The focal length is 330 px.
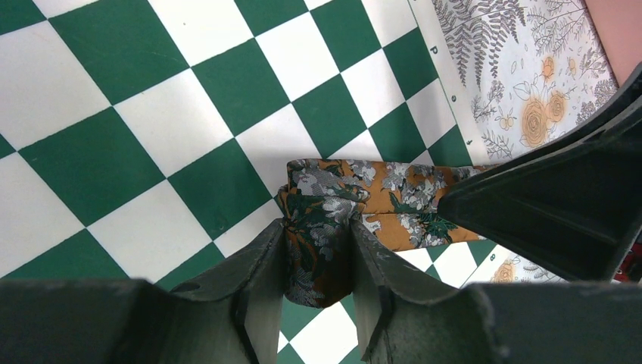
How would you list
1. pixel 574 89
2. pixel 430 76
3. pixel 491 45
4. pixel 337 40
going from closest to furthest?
pixel 337 40, pixel 430 76, pixel 491 45, pixel 574 89

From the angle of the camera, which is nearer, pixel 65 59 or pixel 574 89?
pixel 65 59

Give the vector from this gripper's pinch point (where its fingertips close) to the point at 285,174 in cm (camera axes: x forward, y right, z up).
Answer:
(2.8, -1.8, 2.5)

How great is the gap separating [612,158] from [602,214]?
0.03 metres

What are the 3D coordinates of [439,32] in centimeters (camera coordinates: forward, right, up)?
(23.0, 8.3, 10.9)

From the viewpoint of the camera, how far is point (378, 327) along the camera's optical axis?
0.06m

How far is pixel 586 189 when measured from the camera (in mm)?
145

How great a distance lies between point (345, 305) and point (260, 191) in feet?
0.29

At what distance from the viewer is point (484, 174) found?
6.98 inches

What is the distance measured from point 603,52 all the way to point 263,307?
0.46 meters

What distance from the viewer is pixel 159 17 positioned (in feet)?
0.47

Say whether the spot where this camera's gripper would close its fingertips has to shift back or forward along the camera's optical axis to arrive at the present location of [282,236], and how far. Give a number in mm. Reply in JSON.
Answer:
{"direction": "back", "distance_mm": 28}

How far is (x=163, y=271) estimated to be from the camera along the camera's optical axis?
0.492ft

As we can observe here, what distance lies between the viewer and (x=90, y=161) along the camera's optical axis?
13.4 cm

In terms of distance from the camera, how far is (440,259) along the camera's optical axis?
0.24 meters

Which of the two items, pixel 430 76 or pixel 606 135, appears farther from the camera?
pixel 430 76

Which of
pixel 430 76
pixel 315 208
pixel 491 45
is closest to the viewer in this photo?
pixel 315 208

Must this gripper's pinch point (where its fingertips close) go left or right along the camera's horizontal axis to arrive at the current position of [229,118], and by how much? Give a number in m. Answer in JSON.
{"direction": "left", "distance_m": 0.044}

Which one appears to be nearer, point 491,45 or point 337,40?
point 337,40

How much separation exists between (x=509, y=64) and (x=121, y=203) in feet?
0.98

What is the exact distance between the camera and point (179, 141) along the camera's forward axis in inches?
5.93

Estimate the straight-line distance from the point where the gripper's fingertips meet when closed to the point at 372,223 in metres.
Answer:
0.06

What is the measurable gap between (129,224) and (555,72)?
1.223ft

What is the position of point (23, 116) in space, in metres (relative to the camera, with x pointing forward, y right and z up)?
(0.123, -0.115, 0.026)

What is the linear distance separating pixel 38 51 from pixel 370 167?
6.24 inches

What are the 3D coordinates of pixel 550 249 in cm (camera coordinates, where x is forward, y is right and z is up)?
(15.7, 11.1, -3.1)

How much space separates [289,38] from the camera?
0.17 meters
